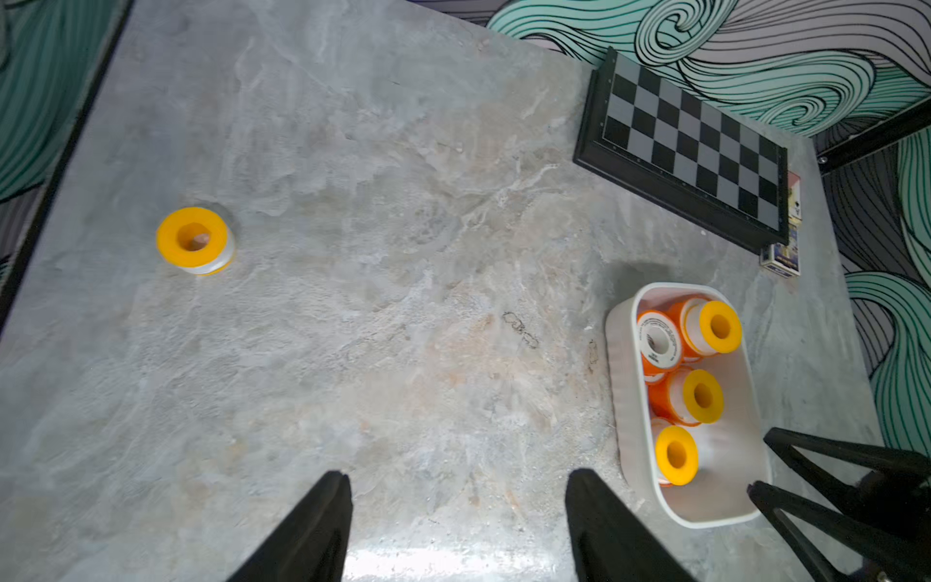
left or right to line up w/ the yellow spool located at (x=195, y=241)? left
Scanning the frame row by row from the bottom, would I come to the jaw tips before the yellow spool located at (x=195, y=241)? yes
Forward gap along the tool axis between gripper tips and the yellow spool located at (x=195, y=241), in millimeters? about 264 mm
